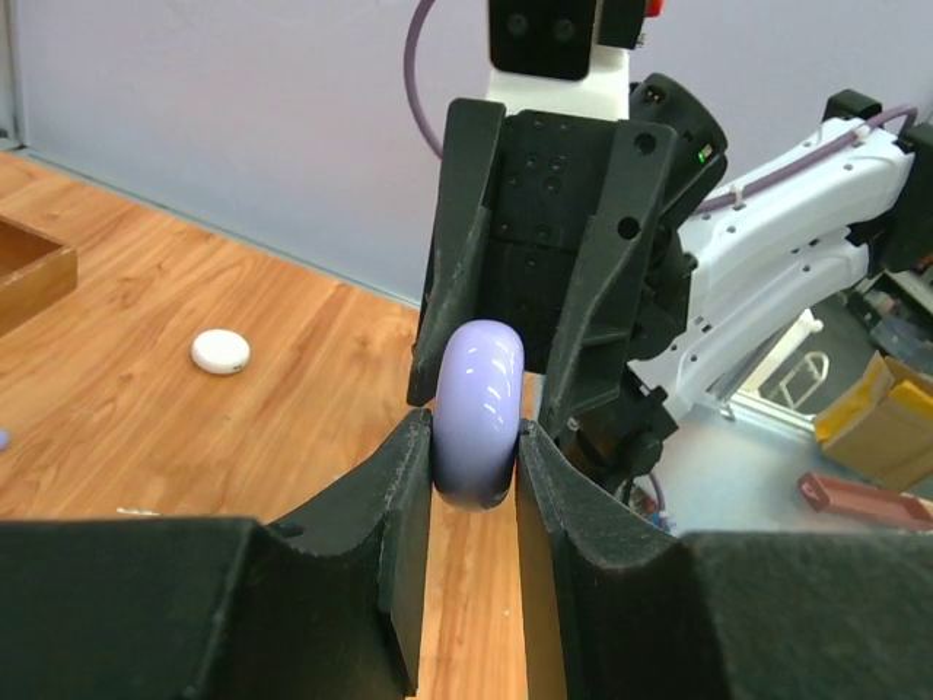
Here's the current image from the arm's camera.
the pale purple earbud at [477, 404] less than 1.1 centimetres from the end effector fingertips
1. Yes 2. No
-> 2. No
